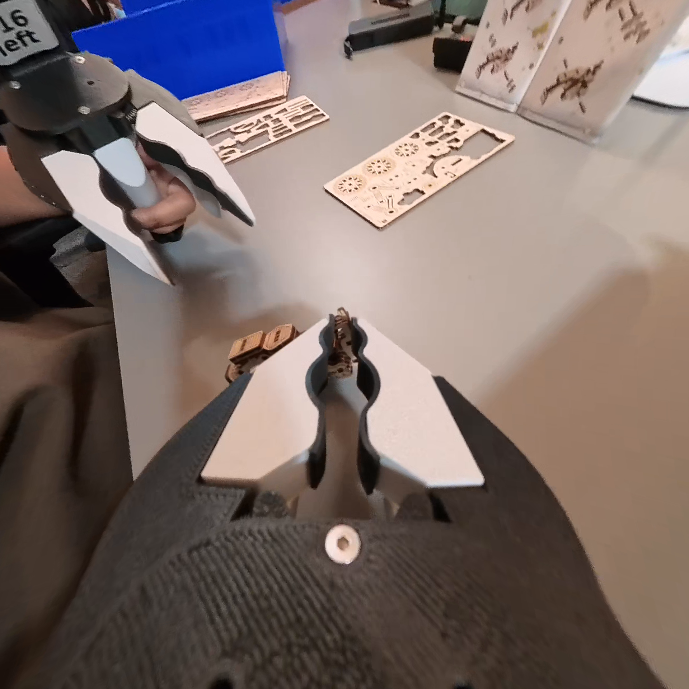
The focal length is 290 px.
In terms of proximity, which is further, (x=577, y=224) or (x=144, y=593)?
(x=577, y=224)

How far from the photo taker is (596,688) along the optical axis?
37 mm

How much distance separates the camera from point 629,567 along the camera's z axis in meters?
0.12

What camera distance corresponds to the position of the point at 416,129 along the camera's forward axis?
310 millimetres

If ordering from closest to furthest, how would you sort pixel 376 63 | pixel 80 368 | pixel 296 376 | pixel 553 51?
1. pixel 296 376
2. pixel 80 368
3. pixel 553 51
4. pixel 376 63

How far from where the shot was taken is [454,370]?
17.6 centimetres

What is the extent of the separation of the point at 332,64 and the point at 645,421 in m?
0.59

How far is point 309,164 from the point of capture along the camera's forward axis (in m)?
0.32

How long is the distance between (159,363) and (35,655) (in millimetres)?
160

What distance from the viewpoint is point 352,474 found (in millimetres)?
157

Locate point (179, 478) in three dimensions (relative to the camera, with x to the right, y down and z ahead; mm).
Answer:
(-36, 30, 64)

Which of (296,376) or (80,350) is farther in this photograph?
(80,350)

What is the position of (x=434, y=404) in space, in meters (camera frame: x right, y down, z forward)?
(0.026, 0.017, 0.083)

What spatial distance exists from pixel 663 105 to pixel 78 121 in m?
0.47

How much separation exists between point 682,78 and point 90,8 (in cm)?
120.4

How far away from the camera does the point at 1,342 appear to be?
18.3 centimetres

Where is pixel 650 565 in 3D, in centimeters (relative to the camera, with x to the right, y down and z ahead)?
(12.6, 9.2, 12.0)

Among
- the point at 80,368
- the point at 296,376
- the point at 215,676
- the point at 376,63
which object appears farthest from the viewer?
the point at 376,63

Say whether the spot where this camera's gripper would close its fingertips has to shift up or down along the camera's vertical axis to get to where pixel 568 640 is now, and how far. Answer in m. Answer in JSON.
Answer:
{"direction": "down", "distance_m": 0.055}

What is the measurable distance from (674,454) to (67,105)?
0.38 metres

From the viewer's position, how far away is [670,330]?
16.5 centimetres

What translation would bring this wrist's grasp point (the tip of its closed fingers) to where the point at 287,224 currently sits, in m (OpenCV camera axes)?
(-0.054, -0.100, 0.122)

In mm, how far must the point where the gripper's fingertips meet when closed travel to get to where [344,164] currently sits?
235

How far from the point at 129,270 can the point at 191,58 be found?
1.240 feet

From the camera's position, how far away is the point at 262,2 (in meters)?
0.39

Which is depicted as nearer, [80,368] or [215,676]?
[215,676]

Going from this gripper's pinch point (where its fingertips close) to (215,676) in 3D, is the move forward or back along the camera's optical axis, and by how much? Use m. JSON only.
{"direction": "back", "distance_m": 0.115}
